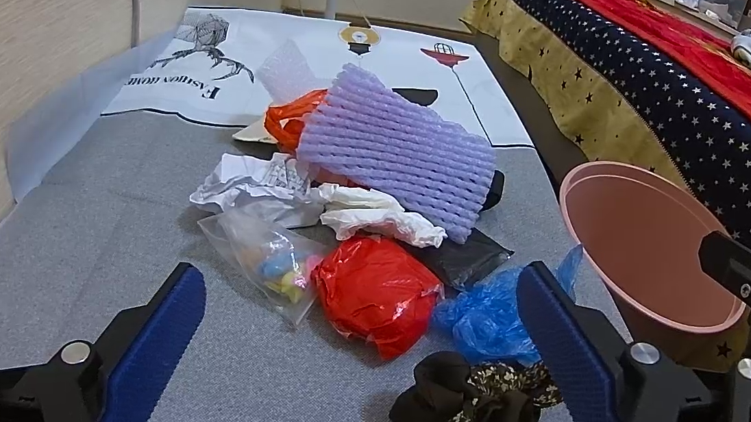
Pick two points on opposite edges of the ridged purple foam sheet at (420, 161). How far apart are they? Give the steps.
Physical span ≈ 14.1 cm
Opposite edges: (319, 107), (485, 196)
Span in pixels = √((485 - 319)² + (196 - 107)²) = 188 px
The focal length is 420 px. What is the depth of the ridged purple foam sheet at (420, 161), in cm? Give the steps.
Depth = focal length × physical span / span in pixels = 420 × 14.1 / 188 = 31.5 cm
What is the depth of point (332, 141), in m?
0.305
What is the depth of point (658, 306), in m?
0.419
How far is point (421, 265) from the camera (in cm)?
25.9
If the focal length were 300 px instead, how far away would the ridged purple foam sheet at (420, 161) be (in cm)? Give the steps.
Depth = focal length × physical span / span in pixels = 300 × 14.1 / 188 = 22.5 cm
